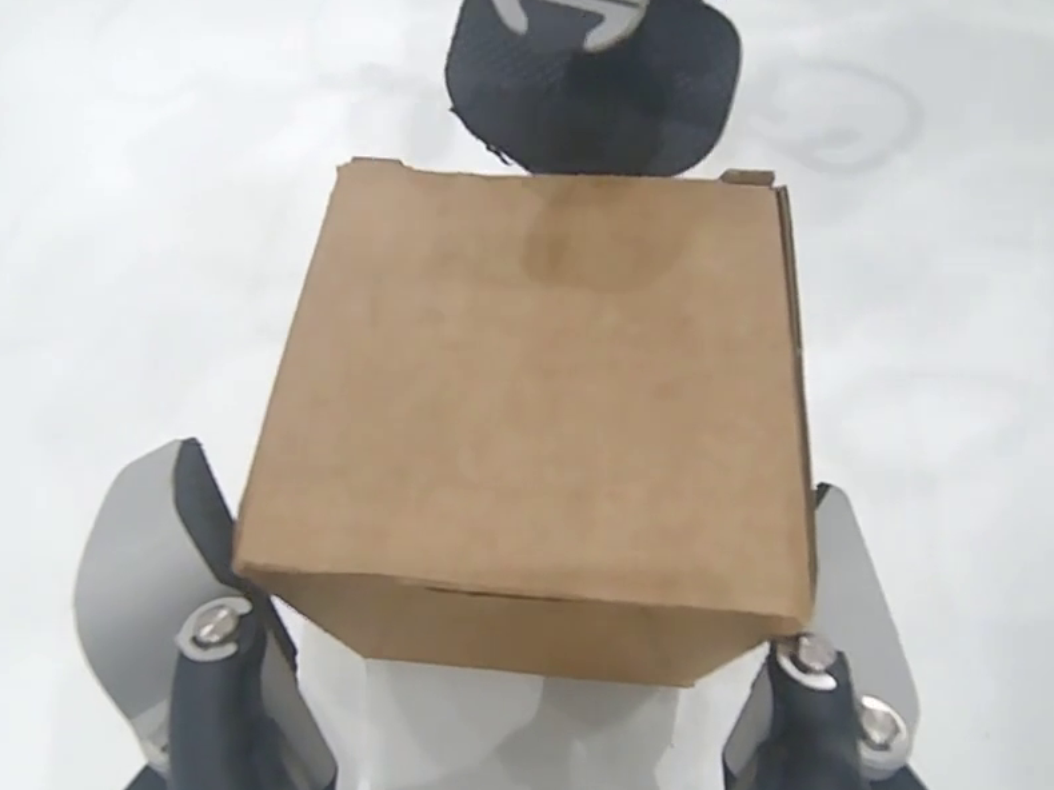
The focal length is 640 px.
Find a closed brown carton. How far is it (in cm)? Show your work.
Pixel: (538, 403)
Opposite edges: (265, 411), (808, 435)
Size in pixels = sqrt((808 - 265)^2 + (435 - 411)^2) = 544 px
Real size: about 8.0 cm
Distance = focal length * real size / size in pixels = 640 * 8.0 / 544 = 9.4 cm
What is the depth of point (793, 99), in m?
0.25
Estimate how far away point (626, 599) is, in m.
0.08
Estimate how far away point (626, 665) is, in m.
0.13
